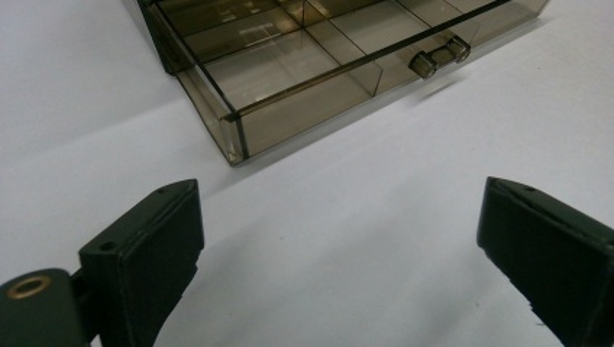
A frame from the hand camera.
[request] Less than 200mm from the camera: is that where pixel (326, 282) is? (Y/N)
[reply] Y
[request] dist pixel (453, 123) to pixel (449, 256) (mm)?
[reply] Approx. 70mm
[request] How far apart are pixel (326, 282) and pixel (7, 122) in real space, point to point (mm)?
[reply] Approx. 162mm
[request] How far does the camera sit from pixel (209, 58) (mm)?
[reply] Approx. 167mm
